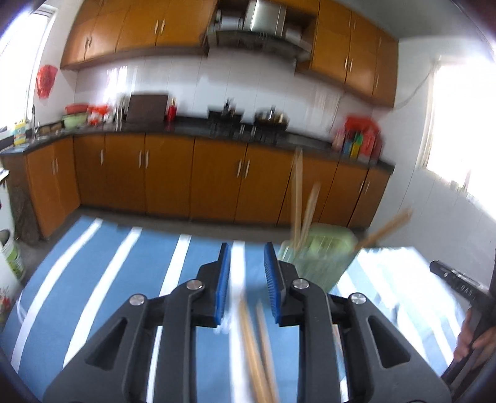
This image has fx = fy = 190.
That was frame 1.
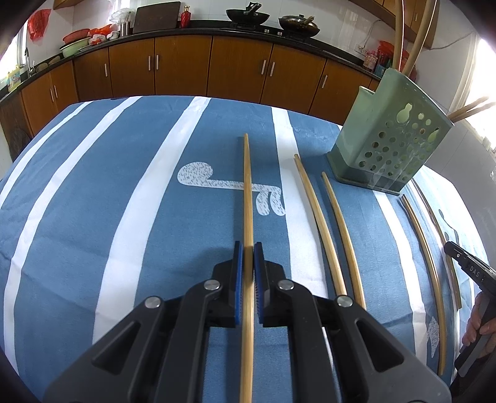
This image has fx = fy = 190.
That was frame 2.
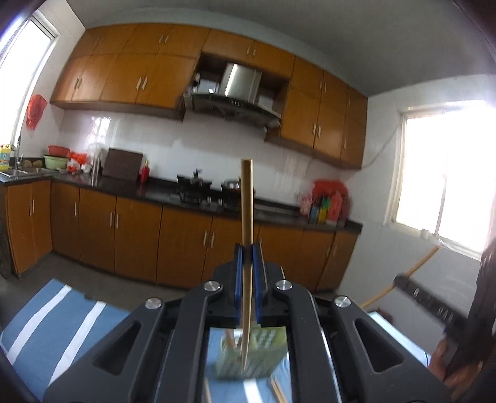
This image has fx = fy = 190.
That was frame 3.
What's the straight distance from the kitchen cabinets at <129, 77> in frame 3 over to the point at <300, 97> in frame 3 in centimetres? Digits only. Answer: 163.3
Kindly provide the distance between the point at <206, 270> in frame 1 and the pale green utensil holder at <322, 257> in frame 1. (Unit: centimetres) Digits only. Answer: 22.7
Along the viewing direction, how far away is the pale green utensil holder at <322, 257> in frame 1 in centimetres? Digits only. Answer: 26.6
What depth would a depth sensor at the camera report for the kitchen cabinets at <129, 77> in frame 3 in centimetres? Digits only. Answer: 118.2
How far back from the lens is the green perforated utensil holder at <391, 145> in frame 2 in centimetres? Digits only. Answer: 15.8
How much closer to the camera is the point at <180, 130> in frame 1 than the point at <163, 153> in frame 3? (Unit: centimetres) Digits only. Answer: 45.5
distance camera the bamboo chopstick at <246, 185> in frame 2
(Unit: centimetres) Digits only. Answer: 16.5
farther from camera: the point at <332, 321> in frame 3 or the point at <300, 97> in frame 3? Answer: point at <300, 97> in frame 3
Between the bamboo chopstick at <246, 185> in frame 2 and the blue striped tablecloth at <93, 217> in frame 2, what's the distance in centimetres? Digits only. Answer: 13.8
